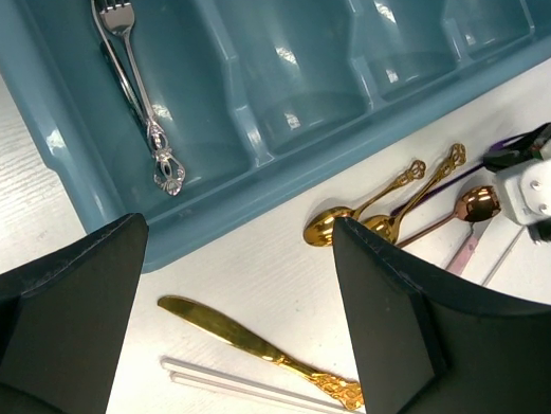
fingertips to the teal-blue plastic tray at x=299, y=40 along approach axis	25 centimetres.
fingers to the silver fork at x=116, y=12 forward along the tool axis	22 centimetres.
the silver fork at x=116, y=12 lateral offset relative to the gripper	Left by 10 centimetres.
